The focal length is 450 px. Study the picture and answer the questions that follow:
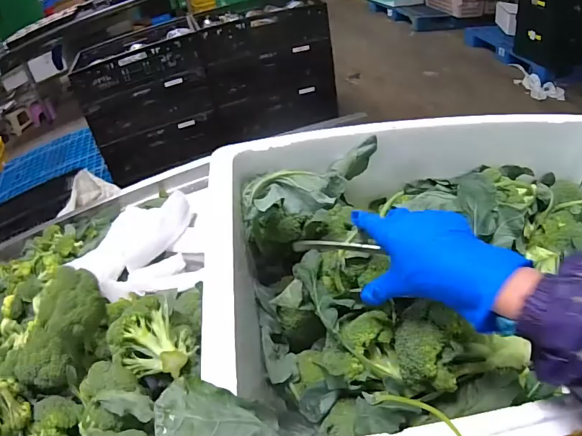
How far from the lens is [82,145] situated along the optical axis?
8.318ft

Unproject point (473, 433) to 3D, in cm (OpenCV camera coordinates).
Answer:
(12.9, 14.4, 26.3)

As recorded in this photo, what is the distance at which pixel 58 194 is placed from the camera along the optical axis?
1688 mm

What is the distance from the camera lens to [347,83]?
2.975m

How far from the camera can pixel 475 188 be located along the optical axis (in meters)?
0.419

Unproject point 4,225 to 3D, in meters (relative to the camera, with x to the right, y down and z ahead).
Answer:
(-1.240, -0.029, 1.656)

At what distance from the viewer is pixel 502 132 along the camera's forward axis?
1.912ft

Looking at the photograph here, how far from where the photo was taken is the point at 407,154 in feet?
1.941

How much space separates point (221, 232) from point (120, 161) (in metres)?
1.762

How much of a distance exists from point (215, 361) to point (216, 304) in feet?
0.201

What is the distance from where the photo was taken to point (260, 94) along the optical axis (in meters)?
2.050

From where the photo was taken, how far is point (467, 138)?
0.584 metres

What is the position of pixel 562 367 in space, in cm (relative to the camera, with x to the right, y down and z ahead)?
(17.8, 8.8, 23.8)

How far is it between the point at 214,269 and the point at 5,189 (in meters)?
2.475

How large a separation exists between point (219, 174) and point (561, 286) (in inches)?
15.63

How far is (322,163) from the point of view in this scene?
1.865 ft
